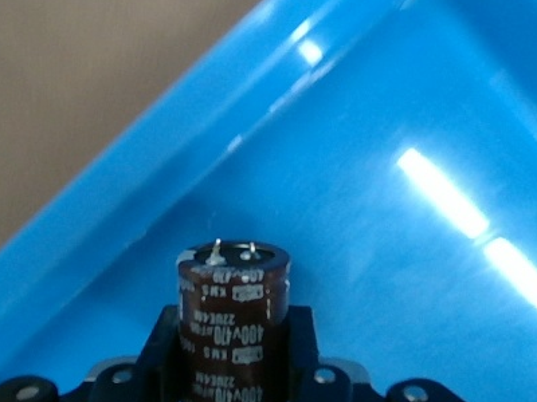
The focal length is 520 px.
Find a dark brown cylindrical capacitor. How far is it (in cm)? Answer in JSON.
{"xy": [232, 283], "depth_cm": 12.3}
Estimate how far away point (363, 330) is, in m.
0.172
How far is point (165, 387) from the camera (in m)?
0.128
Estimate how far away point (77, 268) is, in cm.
14.7
